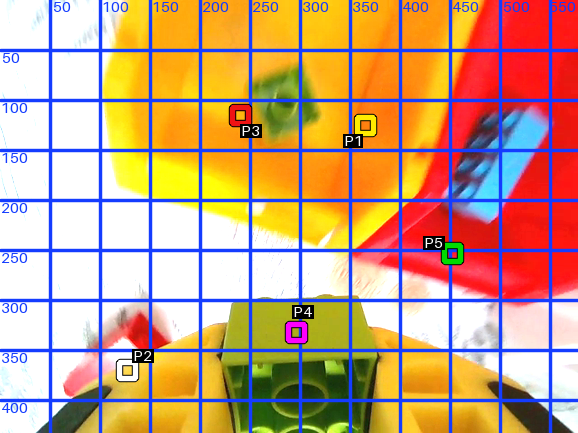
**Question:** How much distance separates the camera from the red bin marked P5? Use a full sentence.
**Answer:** The distance from the camera to the red bin marked P5 is 18.6 cm.

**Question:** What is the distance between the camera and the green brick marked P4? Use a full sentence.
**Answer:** The green brick marked P4 sits 7.6 cm from the camera.

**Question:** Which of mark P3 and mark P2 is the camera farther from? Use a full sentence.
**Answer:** Measured from the camera, the farther of mark P3 and mark P2 is mark P3.

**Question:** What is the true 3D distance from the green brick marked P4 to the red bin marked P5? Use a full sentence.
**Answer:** From the green brick marked P4 to the red bin marked P5 it is 13.8 cm.

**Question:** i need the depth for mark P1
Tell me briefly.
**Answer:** The camera is separated from mark P1 by 19.0 cm.

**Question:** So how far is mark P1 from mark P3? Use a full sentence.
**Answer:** Measured point to point, mark P1 and mark P3 are 6.8 cm apart.

